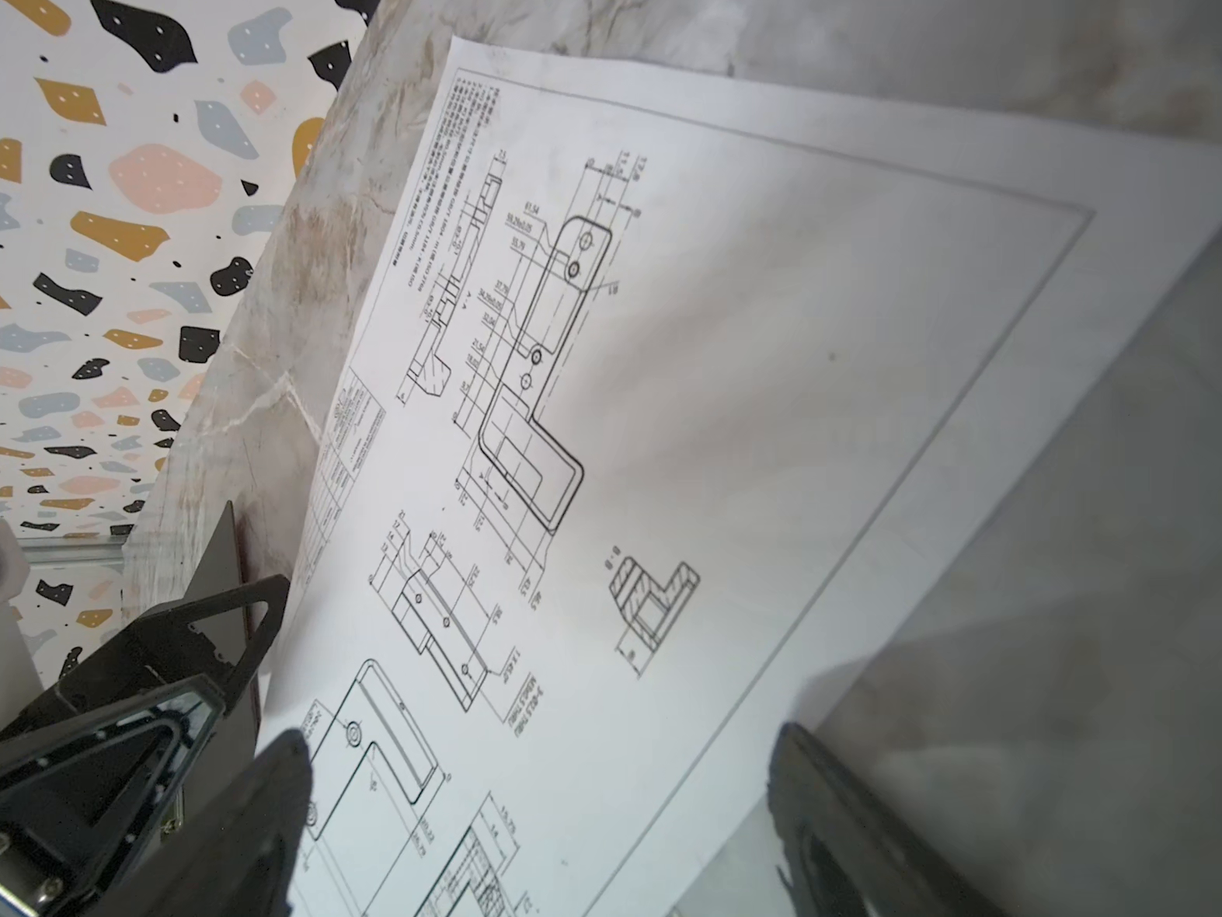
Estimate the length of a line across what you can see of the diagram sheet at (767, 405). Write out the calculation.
Physical span ~ 14.7 cm
Endpoints: (696, 873), (816, 93)
Apparent span = sqrt((816 - 696)**2 + (873 - 93)**2) = 789 px
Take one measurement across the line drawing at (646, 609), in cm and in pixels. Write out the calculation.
Physical span ~ 1.7 cm
Endpoints: (609, 586), (672, 625)
Apparent span = sqrt((672 - 609)**2 + (625 - 586)**2) = 74 px
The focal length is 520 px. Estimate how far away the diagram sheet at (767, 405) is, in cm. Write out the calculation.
Distance = focal length * physical span / apparent span = 520 * 14.7 / 789 = 9.7 cm
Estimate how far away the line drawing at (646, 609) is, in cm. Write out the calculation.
Distance = focal length * physical span / apparent span = 520 * 1.7 / 74 = 11.9 cm
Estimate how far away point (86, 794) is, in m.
0.17
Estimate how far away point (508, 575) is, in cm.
15.3
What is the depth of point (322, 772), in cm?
23.5
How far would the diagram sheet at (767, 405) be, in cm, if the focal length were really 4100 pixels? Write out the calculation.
Distance = focal length * physical span / apparent span = 4100 * 14.7 / 789 = 76.4 cm
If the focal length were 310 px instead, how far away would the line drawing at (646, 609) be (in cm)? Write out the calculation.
Distance = focal length * physical span / apparent span = 310 * 1.7 / 74 = 7.1 cm
